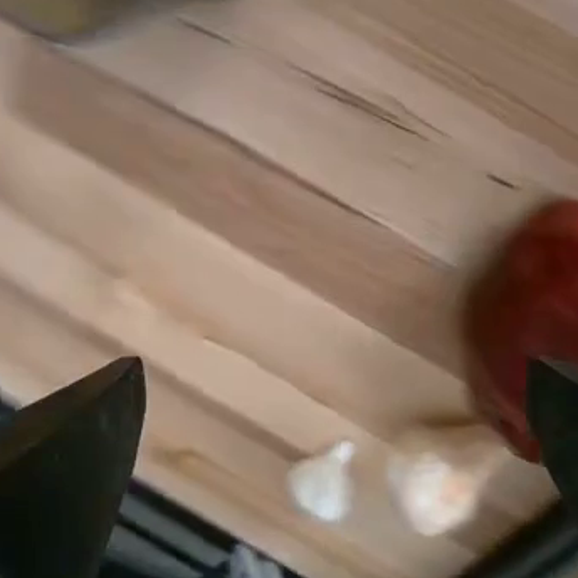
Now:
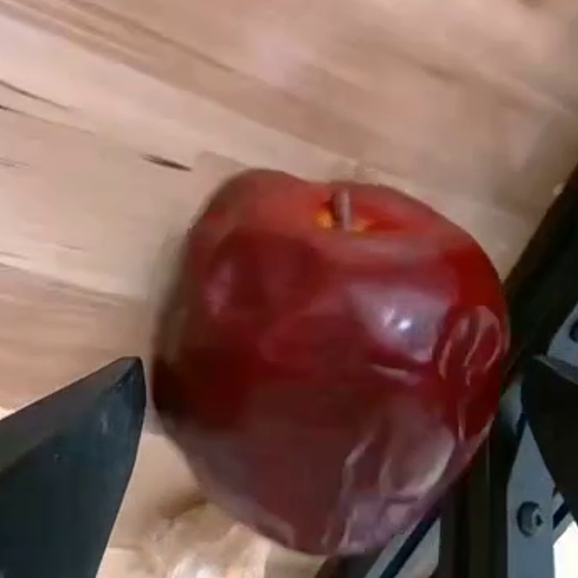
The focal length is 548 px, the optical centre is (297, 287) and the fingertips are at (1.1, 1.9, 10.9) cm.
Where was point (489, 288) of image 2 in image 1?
out of view
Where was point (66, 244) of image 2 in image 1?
[427, 220]
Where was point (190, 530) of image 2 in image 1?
[443, 439]
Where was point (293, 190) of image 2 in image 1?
out of view
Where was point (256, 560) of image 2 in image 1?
[482, 466]
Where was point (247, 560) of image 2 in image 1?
[476, 466]
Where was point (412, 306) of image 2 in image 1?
out of view
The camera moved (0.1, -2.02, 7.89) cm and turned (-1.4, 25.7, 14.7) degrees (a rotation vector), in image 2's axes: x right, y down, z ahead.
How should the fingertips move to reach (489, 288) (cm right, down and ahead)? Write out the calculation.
Match in image 1: out of view, so can't triangulate
Depth ~ 10.8 cm
Right of the camera = (x - centre x) * depth / focal length = (489 - 297) * 10.8 / 548 = 3.8 cm
Down from the camera = (y - centre y) * depth / focal length = (288 - 287) * 10.8 / 548 = 0.0 cm
Offset = (right, down, depth) - fingertips = (3.8, 0.0, 10.8) - (1.1, 1.9, 10.9) = (2.7, -1.9, -0.1) cm
Between the fingers? maybe
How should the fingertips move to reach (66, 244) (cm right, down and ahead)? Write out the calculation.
Match in image 1: (427, 220)
Lens distortion: small
With the camera's turn undone = (427, 220) rotated by (1.4, -25.7, -14.7) degrees = (156, 207)
Parallax in x = 156 - 66 = 90 px
Pixels from centre = 156 - 297 = -141 px
Depth = (focal length * move right - pixels from centre * move ahead) / parallax = (548 * 0.1 - (-141) * 7.89) / 90 = (54.8 - (-1112.49)) / 90 = 1167.29 / 90 = 13.0 cm
Right of the camera = (x - centre x) * depth / focal length = (66 - 297) * 13.0 / 548 = -5.5 cm
Down from the camera = (y - centre y) * depth / focal length = (244 - 287) * 13.0 / 548 = -1.0 cm
Offset = (right, down, depth) - fingertips = (-5.5, -1.0, 13.0) - (1.1, 1.9, 10.9) = (-6.6, -2.9, 2.1) cm
Between the fingers? no
